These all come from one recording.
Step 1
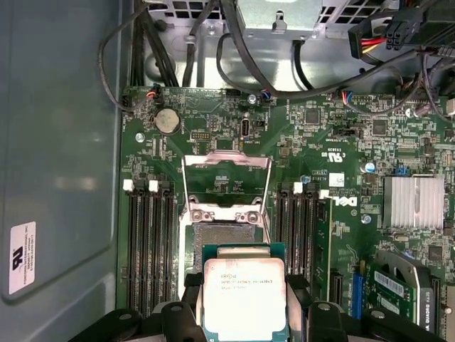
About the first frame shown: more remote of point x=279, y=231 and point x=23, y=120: Point x=279, y=231
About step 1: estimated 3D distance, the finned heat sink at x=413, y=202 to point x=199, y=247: 7.1 inches
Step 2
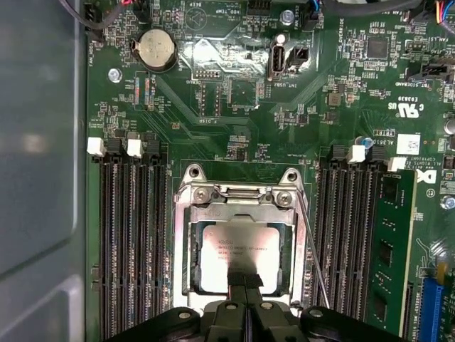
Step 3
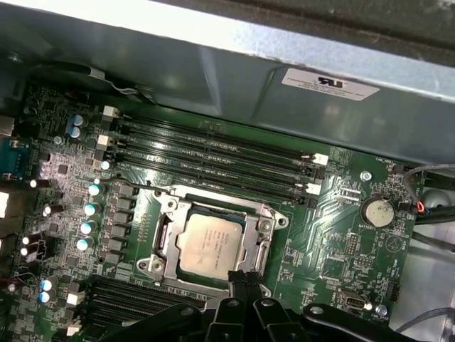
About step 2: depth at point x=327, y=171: 6.2 inches
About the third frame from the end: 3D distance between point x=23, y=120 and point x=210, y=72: 6.4 inches
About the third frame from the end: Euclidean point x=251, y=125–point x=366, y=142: 3.9 inches
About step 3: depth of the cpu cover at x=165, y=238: 8.0 inches
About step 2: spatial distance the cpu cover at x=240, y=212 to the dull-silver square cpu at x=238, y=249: 0.8 inches
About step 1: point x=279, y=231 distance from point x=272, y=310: 3.9 inches
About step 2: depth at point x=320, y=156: 6.3 inches
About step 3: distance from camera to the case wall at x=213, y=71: 4.4 inches
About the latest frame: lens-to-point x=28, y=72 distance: 6.6 inches
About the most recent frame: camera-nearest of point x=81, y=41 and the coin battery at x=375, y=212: Point x=81, y=41
